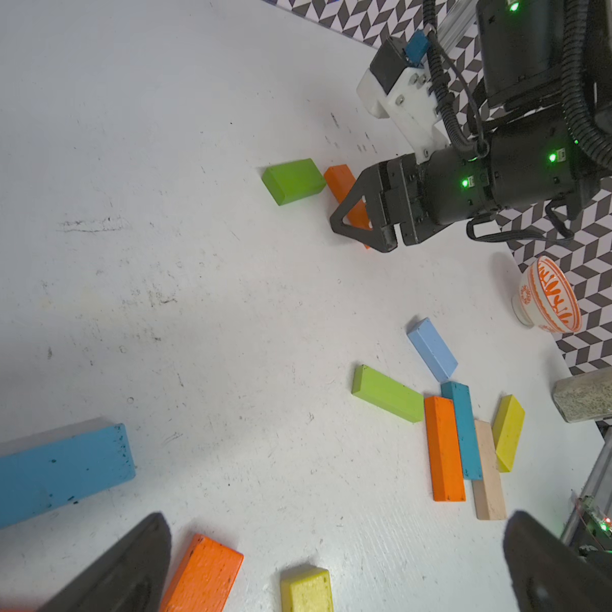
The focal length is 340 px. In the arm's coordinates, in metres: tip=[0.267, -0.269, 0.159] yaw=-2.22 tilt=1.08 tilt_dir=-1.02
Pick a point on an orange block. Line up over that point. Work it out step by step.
Orange block: pixel (201, 576)
Where the gripper would land: (189, 522)
Offset right in the image ≈ 0.008 m
Offset up in the image ≈ -0.023 m
Image right, in the arm's axes = (cos(yaw), sin(yaw)) = (cos(-2.22), sin(-2.22)) = (-0.605, -0.797)
Image up, in the arm's axes = (-sin(yaw), cos(yaw)) = (0.797, -0.605)
Move = offset right · image right + offset up · image up = 0.008 · (-0.605, -0.797) + (-0.023) · (0.797, -0.605) = (-0.023, 0.008) m
Goal = tip + move = (0.267, -0.269) + (-0.023, 0.008) = (0.244, -0.261) m
Distance to move = √((-0.023)² + 0.008²) = 0.024 m
Lined up before moving (within 0.02 m)? 0.024 ≥ 0.02, so no
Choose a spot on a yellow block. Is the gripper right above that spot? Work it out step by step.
Yellow block: pixel (307, 588)
Where the gripper would land: (189, 522)
Offset right in the image ≈ 0.073 m
Offset up in the image ≈ -0.034 m
Image right, in the arm's axes = (cos(yaw), sin(yaw)) = (cos(-2.22), sin(-2.22)) = (-0.605, -0.797)
Image up, in the arm's axes = (-sin(yaw), cos(yaw)) = (0.797, -0.605)
Move = offset right · image right + offset up · image up = 0.073 · (-0.605, -0.797) + (-0.034) · (0.797, -0.605) = (-0.071, -0.038) m
Goal = tip + move = (0.267, -0.269) + (-0.071, -0.038) = (0.196, -0.307) m
Distance to move = √((-0.071)² + (-0.038)²) = 0.081 m
Lined up (within 0.02 m)? 0.081 ≥ 0.02, so no
